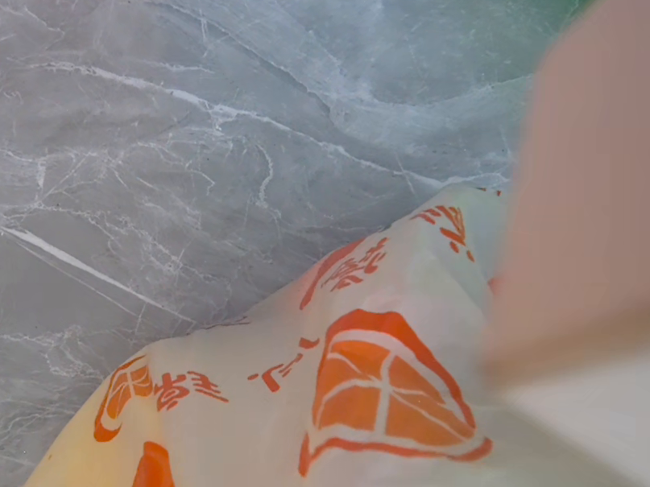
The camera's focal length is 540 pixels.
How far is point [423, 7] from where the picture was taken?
Its depth is about 42 cm.
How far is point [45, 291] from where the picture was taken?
Its depth is about 31 cm.
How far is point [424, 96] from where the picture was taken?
Its depth is about 39 cm.
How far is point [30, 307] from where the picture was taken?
Its depth is about 30 cm.
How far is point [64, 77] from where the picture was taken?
Its depth is about 36 cm.
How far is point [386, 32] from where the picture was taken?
Its depth is about 40 cm.
